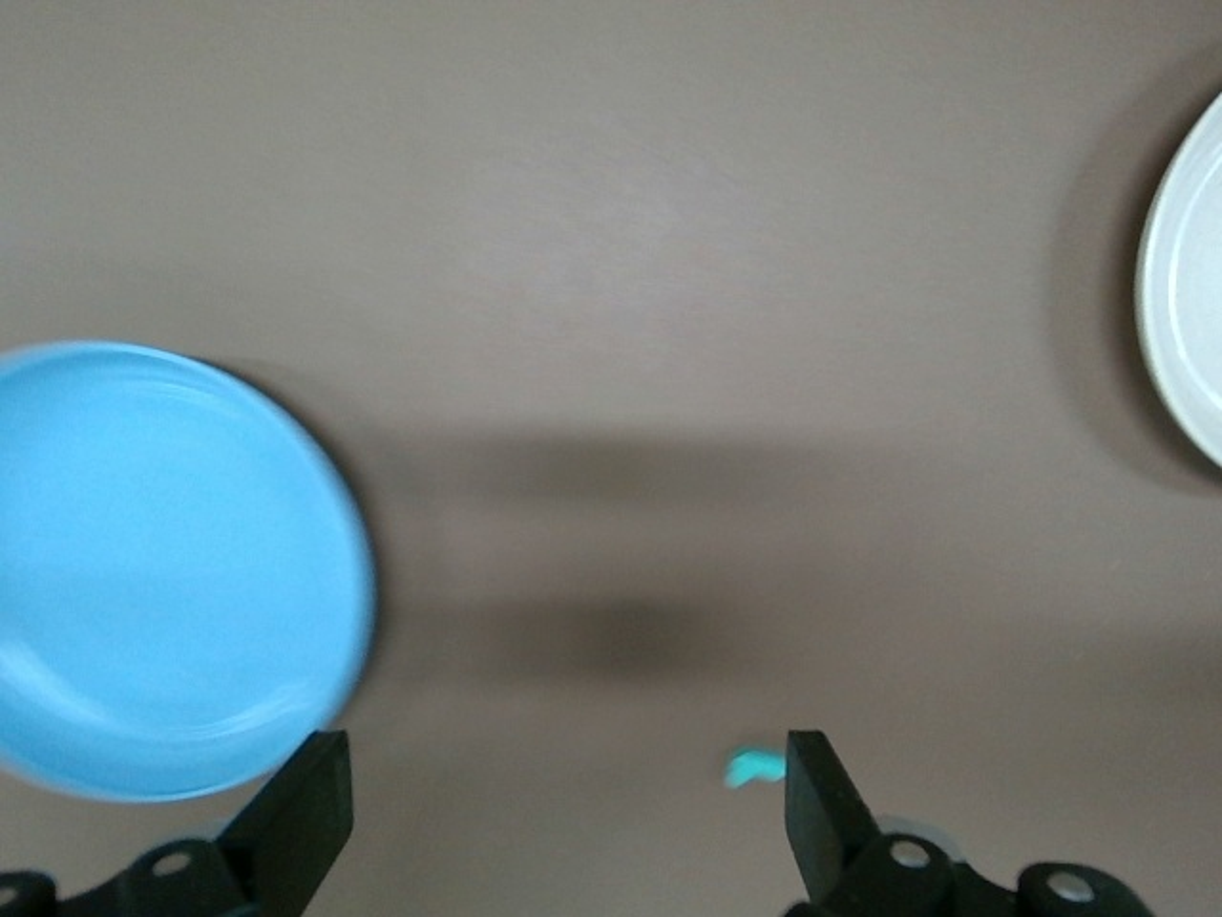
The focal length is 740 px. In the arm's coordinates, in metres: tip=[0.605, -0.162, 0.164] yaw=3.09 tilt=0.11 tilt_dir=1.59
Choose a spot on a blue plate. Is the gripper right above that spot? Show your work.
Blue plate: pixel (188, 564)
Spot straight below the gripper: (590, 529)
Gap right in the picture ≈ -0.180 m
Gap up in the picture ≈ -0.010 m
Picture right, in the arm's axes = (cos(yaw), sin(yaw)) = (cos(3.09), sin(3.09)) = (-0.999, 0.052)
Picture up, in the arm's axes = (-sin(yaw), cos(yaw)) = (-0.052, -0.999)
Move = gap right · picture right + gap up · picture up = -0.180 · (-0.999, 0.052) + (-0.010) · (-0.052, -0.999) = (0.180, 0.001) m
New position = tip + move = (0.605, -0.162) + (0.180, 0.001) = (0.785, -0.161) m
Distance to move = √(0.180² + 0.001²) = 0.180 m
Lined up (within 0.02 m)? 0.180 ≥ 0.02, so no
